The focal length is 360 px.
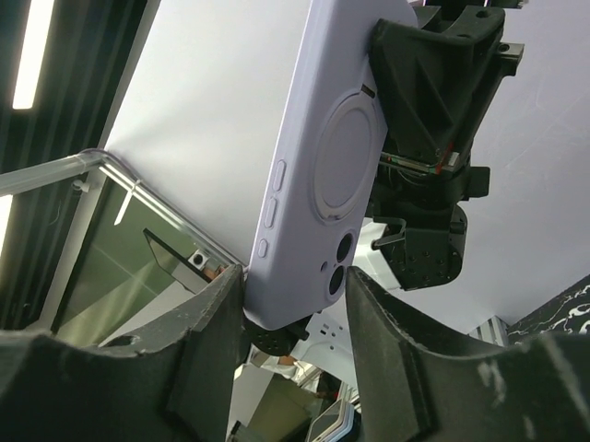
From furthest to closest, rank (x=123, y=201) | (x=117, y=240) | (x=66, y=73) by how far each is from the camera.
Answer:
(x=117, y=240)
(x=123, y=201)
(x=66, y=73)

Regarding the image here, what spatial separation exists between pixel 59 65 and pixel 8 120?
0.42 m

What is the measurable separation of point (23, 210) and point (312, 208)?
126.77 inches

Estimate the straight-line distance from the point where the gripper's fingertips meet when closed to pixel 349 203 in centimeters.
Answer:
4.3

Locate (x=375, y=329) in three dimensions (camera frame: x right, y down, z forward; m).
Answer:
(0.019, 0.026, 0.089)

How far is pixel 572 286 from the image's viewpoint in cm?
60.9

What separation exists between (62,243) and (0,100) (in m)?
1.70

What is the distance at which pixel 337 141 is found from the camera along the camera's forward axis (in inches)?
5.64

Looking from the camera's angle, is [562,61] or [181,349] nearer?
[181,349]

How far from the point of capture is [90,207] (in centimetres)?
304.3

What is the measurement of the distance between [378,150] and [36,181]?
786 millimetres

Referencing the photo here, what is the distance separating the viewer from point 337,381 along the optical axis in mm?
1484

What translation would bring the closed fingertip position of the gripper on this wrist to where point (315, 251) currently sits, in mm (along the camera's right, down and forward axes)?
(9, -8, 8)

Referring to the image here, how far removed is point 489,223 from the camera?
26.10 inches

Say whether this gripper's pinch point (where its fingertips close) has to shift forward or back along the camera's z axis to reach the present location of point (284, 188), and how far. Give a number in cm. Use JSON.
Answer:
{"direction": "back", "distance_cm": 1.9}

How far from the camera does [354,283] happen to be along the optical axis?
0.12 meters

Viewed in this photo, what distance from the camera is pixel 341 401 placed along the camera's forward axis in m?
0.93

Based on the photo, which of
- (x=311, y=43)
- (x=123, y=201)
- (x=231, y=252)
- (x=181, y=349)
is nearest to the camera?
(x=181, y=349)

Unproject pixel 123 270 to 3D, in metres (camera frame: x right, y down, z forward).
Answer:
(-1.605, 0.415, 3.282)

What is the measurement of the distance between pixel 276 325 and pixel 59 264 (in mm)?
4028

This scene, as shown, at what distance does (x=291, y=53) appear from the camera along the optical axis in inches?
25.87

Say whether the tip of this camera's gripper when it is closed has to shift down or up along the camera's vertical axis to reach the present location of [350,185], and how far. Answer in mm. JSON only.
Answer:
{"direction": "up", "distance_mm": 37}

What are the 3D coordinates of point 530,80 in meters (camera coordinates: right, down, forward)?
(0.362, -0.225, 0.556)

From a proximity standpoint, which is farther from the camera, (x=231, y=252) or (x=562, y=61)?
(x=231, y=252)

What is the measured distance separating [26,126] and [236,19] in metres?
2.13

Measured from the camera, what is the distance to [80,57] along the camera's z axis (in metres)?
2.15
